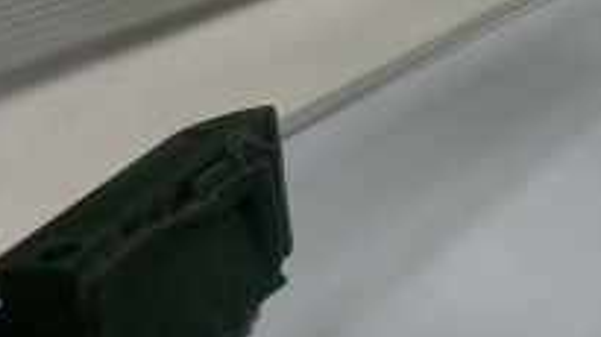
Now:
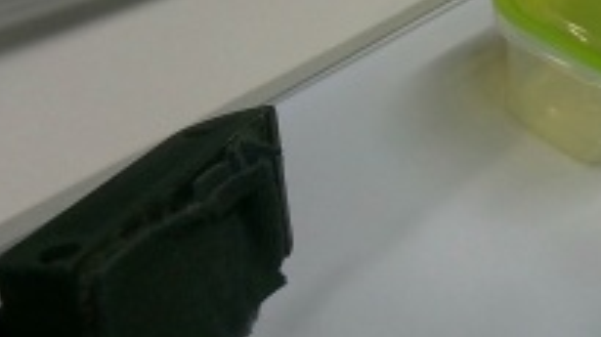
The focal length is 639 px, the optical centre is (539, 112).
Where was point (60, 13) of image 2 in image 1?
[143, 24]
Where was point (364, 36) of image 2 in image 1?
[416, 52]
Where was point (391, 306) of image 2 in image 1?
[434, 308]
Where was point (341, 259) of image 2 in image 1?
[389, 262]
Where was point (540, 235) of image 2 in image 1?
[577, 248]
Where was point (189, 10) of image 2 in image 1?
[256, 24]
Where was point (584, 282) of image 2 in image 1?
out of view
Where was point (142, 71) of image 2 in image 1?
[214, 80]
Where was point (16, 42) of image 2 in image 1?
[105, 51]
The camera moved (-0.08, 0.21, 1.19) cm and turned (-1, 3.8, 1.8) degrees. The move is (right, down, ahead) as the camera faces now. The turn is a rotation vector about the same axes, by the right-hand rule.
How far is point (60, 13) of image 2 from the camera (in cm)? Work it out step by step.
Same point in image 1: (143, 24)
Lens distortion: too large to triangulate
Depth by eye: about 26.4 cm
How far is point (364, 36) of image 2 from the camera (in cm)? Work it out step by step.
Same point in image 1: (416, 52)
Lens distortion: small
With the camera's turn undone = (416, 52) rotated by (1, -3.8, -1.8) degrees = (369, 44)
Disparity in y = 44 - 36 = 8 px, too small to triangulate
Depth by eye: about 29.2 cm
